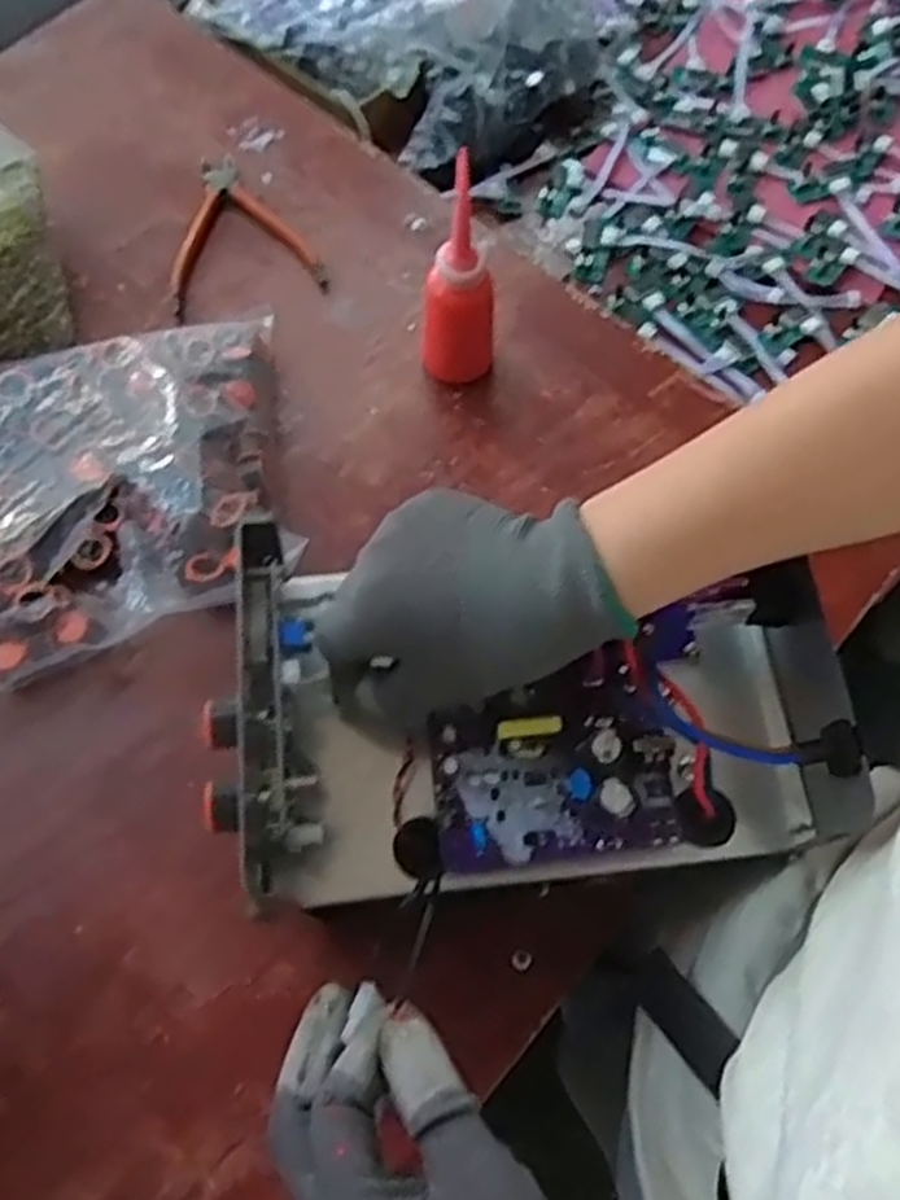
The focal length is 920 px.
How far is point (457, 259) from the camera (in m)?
0.55
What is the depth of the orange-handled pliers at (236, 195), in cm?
67.1
